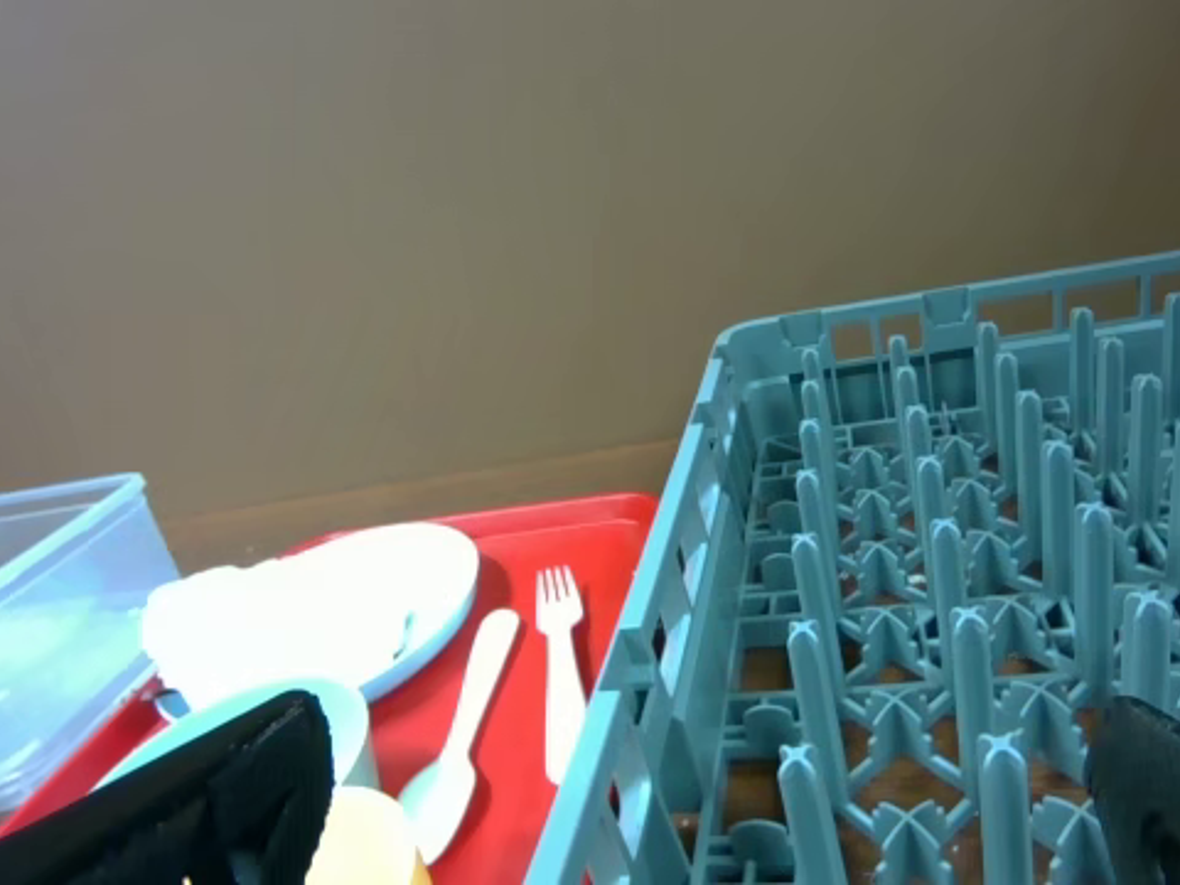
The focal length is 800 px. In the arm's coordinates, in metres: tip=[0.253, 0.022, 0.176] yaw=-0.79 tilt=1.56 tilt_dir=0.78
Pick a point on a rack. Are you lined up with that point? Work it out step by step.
Rack: at (1014, 664)
Where the gripper would land if it went straight down: below the picture
Offset right in the picture ≈ 0.091 m
Offset up in the picture ≈ 0.191 m
Picture right, in the arm's axes = (cos(yaw), sin(yaw)) = (cos(-0.79), sin(-0.79)) = (0.704, -0.710)
Picture up, in the arm's axes = (-sin(yaw), cos(yaw)) = (0.710, 0.704)
Move = offset right * picture right + offset up * picture up = 0.091 * (0.704, -0.710) + 0.191 * (0.710, 0.704) = (0.200, 0.070) m
Target = tip + move = (0.253, 0.022) + (0.200, 0.070) = (0.453, 0.092) m
Distance to move = sqrt(0.200^2 + 0.070^2) = 0.212 m
Lined up (within 0.02 m)? 0.212 >= 0.02, so no
